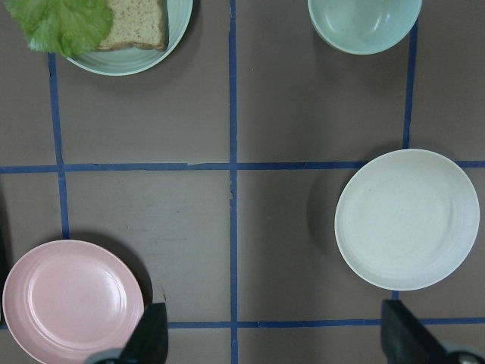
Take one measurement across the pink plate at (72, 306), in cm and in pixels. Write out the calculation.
Real size ≈ 19.7 cm
Edges: (7, 325), (134, 275)
Size in the image = √((134 - 7)² + (325 - 275)²) = 136 px
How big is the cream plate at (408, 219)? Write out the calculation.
Real size ≈ 20.1 cm
Edges: (354, 272), (459, 167)
Size in the image = √((459 - 354)² + (272 - 167)²) = 148 px
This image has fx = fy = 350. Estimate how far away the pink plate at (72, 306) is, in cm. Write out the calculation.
Depth = focal length · real size / size in the image = 350 · 19.7 / 136 = 50.7 cm
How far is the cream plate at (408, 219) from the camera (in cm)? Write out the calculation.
Depth = focal length · real size / size in the image = 350 · 20.1 / 148 = 47.5 cm
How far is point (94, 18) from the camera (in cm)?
43.2
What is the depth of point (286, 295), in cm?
52.6
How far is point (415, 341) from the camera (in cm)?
11.6
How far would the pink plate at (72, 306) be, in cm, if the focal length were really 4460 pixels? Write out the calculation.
Depth = focal length · real size / size in the image = 4460 · 19.7 / 136 = 646.0 cm
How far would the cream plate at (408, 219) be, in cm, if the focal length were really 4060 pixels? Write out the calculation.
Depth = focal length · real size / size in the image = 4060 · 20.1 / 148 = 551.4 cm
